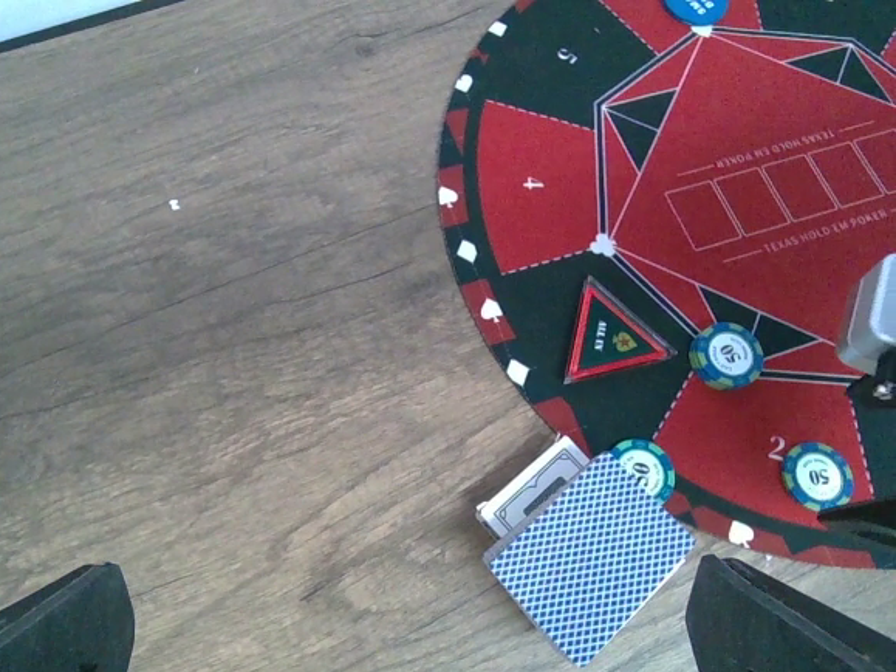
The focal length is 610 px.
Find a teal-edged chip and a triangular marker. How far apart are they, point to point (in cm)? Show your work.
Teal-edged chip: at (819, 479), depth ≈ 34.2 cm
Triangular marker: at (612, 341), depth ≈ 36.3 cm
Offset across the image ≈ 13.8 cm
Depth offset = 36.3 - 34.2 = 2.1 cm
Straight-line distance = sqrt(offset across the image^2 + depth offset^2) = sqrt(13.8^2 + 2.1^2) = 14.0 cm
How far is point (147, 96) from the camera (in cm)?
41.4
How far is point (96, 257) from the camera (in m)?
0.374
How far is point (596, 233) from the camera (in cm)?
39.0
